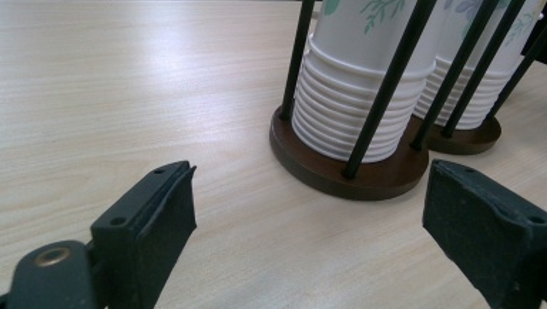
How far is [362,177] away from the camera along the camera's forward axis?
0.564 feet

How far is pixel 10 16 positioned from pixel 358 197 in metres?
0.39

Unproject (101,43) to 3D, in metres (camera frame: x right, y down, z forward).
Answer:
(-0.165, -0.107, 0.299)

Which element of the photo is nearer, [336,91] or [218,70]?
[336,91]

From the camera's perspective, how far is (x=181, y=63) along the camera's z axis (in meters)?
0.29

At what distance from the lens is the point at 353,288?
0.437 feet

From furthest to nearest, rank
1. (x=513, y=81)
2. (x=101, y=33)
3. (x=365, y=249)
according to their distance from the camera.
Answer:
(x=101, y=33) → (x=513, y=81) → (x=365, y=249)

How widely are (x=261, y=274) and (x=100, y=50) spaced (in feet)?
0.87

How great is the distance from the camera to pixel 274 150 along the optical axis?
0.20 meters

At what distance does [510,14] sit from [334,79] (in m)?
0.11

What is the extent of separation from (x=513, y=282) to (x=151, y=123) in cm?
20.2

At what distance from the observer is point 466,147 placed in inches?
8.57

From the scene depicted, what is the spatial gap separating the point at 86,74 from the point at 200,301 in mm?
213

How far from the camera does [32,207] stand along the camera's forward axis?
14.4 cm

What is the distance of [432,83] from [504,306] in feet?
0.62

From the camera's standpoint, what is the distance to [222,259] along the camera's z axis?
136 mm

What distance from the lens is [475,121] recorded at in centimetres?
22.8

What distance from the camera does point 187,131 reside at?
8.10 inches

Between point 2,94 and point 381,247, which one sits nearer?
point 381,247

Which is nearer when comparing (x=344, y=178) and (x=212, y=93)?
(x=344, y=178)

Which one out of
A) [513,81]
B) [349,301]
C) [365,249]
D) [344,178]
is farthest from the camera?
[513,81]

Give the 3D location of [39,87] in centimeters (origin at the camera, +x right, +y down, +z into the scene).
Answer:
(-16.9, -4.8, 22.4)

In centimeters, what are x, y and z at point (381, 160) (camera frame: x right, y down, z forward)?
(6.5, 0.3, 18.5)
